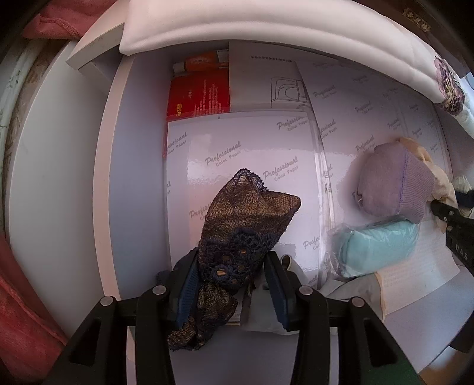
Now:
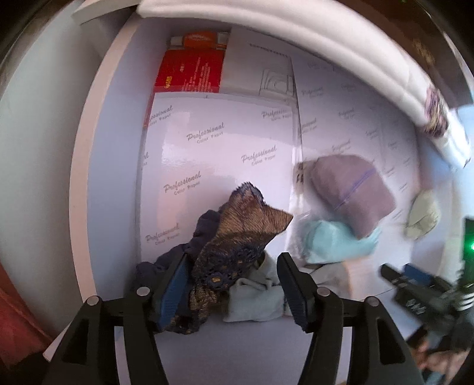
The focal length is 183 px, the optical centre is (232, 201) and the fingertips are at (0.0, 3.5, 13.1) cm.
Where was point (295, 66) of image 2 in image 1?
[302, 69]
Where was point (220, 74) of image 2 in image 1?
[229, 92]
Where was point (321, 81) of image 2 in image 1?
[332, 79]
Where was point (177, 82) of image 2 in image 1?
[187, 108]
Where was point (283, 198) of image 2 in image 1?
[313, 212]
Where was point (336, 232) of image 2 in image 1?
[371, 241]
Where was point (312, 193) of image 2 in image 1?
[343, 202]
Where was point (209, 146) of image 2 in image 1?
[229, 167]
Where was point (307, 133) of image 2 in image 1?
[327, 136]
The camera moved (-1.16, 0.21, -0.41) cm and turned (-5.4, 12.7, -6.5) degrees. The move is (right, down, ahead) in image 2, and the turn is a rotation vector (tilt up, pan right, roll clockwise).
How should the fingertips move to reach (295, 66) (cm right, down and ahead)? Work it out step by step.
Match in image 1: (302, 69)
Lens distortion: too large to triangulate
Estimated depth ~ 15.1 cm
Right of the camera ~ 7.0 cm
Down from the camera ~ -14.9 cm
From the fingertips = (right, down, depth) - fingertips = (7.0, -14.9, 15.1) - (0.0, 3.5, 13.1) = (7.0, -18.4, 2.0) cm
Between the fingers? no
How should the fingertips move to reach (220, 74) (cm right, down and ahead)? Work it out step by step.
Match in image 1: (229, 92)
Lens distortion: too large to triangulate
Estimated depth ~ 14.3 cm
Right of the camera ~ -1.1 cm
Down from the camera ~ -12.1 cm
From the fingertips = (right, down, depth) - fingertips = (-1.1, -12.1, 14.3) - (0.0, 3.5, 13.1) = (-1.1, -15.6, 1.2) cm
Between the fingers? no
